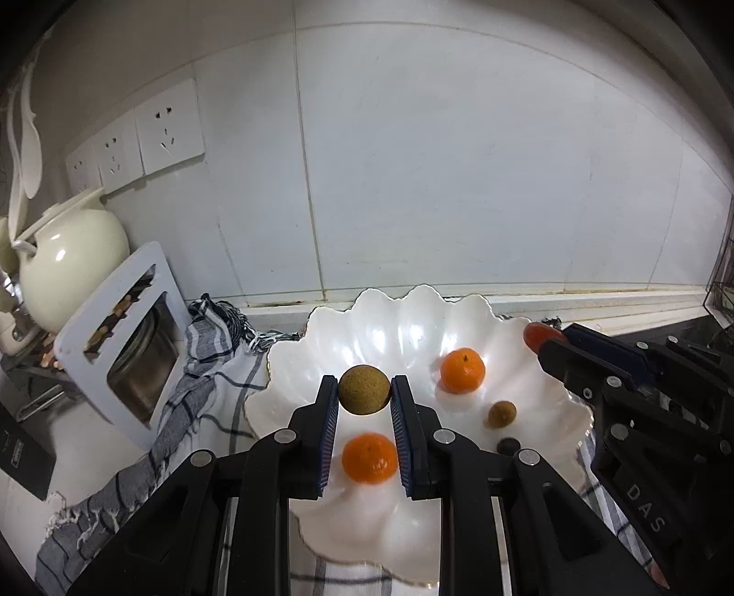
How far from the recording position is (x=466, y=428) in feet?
0.780

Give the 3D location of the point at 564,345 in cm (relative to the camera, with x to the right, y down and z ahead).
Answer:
(9.4, 1.6, 10.6)

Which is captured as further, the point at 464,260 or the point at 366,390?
the point at 464,260

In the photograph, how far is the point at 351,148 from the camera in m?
0.237

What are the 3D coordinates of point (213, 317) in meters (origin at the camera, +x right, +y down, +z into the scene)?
(-0.175, 0.007, 0.295)

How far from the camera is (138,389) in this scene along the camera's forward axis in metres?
0.228

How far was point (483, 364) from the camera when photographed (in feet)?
0.859

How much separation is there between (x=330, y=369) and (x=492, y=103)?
0.317 metres

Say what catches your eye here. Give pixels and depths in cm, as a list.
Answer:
- small brown fruit [501, 414]: 22.4 cm
- white scalloped bowl [404, 321]: 31.3 cm
- small dark fruit [508, 445]: 20.5 cm
- checked cloth [197, 399]: 25.7 cm
- round brown fruit [365, 390]: 11.0 cm

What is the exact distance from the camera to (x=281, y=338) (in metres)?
0.318

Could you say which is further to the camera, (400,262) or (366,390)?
(400,262)

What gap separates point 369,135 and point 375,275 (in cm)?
15.9

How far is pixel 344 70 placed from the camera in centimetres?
18.7

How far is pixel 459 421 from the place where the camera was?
0.245 metres

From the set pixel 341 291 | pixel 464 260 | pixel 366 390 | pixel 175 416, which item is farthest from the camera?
pixel 341 291

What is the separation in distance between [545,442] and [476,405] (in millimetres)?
84

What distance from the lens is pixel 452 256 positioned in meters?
0.311

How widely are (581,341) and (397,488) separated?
0.178 m
